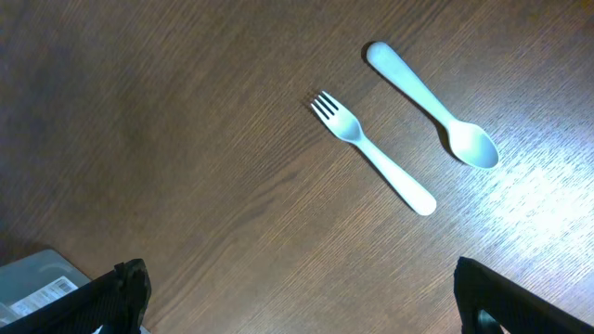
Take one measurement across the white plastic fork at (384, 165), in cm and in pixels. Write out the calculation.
Physical size ≈ 16.1 cm
Edge pixels: (316, 97), (431, 212)
Apparent size = √((431 − 316)² + (212 − 97)²) = 163 px
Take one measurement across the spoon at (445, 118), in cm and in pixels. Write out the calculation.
Physical size ≈ 16.1 cm
Edge pixels: (371, 44), (493, 166)
Apparent size = √((493 − 371)² + (166 − 44)²) = 173 px
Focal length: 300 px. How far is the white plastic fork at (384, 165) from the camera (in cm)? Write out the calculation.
Depth = focal length × physical size ÷ apparent size = 300 × 16.1 ÷ 163 = 29.6 cm
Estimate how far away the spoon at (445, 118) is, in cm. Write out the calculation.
Depth = focal length × physical size ÷ apparent size = 300 × 16.1 ÷ 173 = 27.9 cm
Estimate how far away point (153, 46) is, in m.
0.301
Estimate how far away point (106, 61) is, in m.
0.307
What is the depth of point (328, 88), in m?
0.293
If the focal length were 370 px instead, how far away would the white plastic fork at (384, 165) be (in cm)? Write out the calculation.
Depth = focal length × physical size ÷ apparent size = 370 × 16.1 ÷ 163 = 36.5 cm
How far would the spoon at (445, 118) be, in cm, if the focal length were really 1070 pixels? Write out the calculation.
Depth = focal length × physical size ÷ apparent size = 1070 × 16.1 ÷ 173 = 99.6 cm
